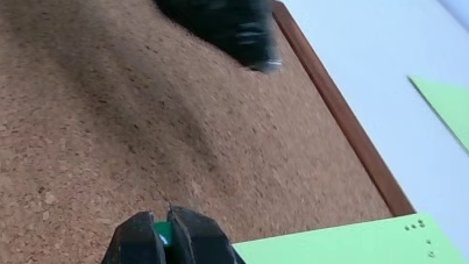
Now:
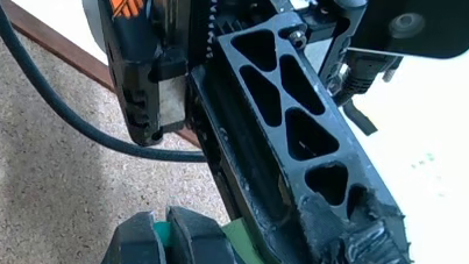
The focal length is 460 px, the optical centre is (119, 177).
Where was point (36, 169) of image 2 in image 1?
[25, 44]
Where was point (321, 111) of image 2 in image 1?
moved
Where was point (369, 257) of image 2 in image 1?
moved
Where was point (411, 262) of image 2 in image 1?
out of view
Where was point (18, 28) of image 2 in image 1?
out of view
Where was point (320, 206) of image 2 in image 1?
moved
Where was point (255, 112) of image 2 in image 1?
moved
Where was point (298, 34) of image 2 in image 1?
out of view
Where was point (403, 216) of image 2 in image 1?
out of view
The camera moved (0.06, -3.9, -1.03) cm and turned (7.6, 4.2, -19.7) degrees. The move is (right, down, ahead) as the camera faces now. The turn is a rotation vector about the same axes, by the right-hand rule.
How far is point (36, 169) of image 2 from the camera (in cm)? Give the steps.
Match in image 1: (25, 44)
Lens distortion: small
Without the rotation = (25, 44) rotated by (-7.6, -4.2, 19.7) degrees = (33, 77)
Parallax in y = 77 - 169 = -92 px
Pixels from centre = 77 - 177 = -100 px
Depth = (focal length · move down - pixels from centre · move ahead) / parallax = (460 · (-3.9) - (-100) · (-1.03)) / (-92) = (-1794 - 103) / (-92) = -1897 / (-92) = 20.6 cm
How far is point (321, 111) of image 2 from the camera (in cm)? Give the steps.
Match in image 1: it moved, so can't triangulate
Depth ≈ 8.8 cm
